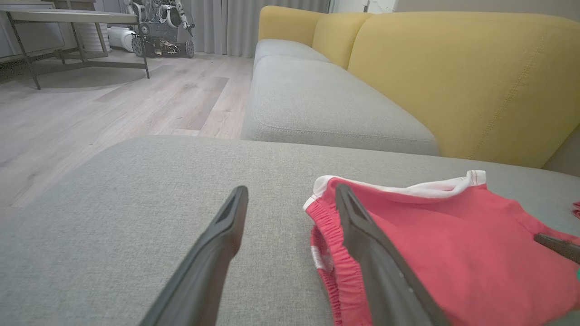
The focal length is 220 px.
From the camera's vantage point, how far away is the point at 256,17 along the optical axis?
3.09 m

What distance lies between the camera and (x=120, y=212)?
22.5cm

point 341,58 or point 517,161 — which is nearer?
point 517,161

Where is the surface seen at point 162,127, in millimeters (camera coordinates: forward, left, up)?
(1173, 681, 245)

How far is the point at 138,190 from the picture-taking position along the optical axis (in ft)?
0.83

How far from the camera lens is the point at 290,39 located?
2.51m

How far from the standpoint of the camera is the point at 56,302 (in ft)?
0.49

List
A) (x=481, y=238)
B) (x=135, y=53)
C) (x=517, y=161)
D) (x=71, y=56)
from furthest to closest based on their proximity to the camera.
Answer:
(x=135, y=53) → (x=71, y=56) → (x=517, y=161) → (x=481, y=238)

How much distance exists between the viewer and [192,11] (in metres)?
2.94

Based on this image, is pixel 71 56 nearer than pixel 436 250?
No

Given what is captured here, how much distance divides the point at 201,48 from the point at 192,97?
7.032 ft

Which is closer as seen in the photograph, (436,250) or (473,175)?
(436,250)

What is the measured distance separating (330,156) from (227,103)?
4.549ft

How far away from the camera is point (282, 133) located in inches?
21.43

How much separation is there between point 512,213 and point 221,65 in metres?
2.90

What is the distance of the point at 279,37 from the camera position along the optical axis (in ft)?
8.24

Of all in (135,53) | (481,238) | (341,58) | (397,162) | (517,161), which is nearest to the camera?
(481,238)

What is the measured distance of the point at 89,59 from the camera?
7.190ft

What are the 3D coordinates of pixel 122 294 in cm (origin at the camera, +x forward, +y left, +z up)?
(16.0, 12.5, -9.1)

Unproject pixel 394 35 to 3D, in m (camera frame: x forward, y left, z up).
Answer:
(0.964, -0.465, 0.609)

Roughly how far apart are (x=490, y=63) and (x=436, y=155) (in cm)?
26.1

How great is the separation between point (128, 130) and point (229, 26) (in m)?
2.75

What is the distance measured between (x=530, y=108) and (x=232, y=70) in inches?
99.63
